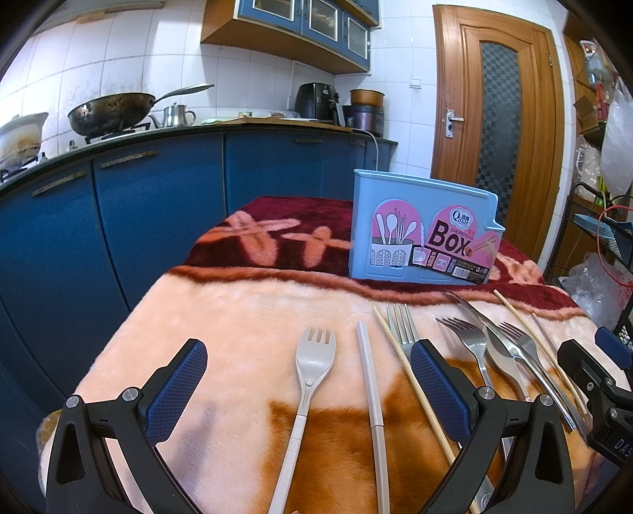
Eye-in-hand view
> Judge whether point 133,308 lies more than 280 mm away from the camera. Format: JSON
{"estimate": true}
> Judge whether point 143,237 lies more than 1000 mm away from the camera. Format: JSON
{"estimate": false}
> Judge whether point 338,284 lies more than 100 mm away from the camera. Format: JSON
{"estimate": true}
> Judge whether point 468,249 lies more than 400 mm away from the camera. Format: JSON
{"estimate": false}
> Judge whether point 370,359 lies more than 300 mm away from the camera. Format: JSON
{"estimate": false}
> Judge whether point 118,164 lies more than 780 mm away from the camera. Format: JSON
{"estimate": false}
